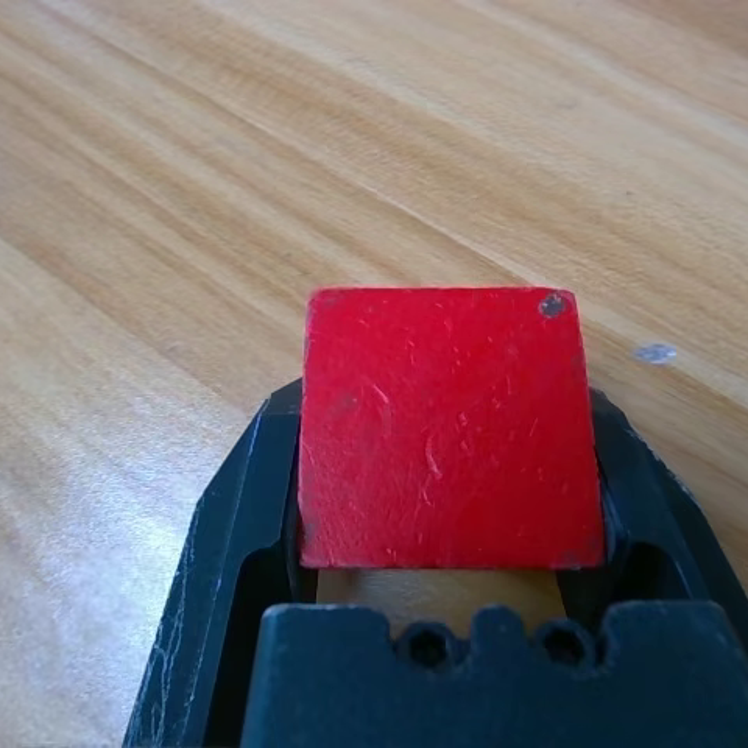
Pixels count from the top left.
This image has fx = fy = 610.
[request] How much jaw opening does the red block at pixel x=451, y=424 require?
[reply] 4.3 centimetres
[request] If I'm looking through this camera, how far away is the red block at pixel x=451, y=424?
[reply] 9.0 centimetres
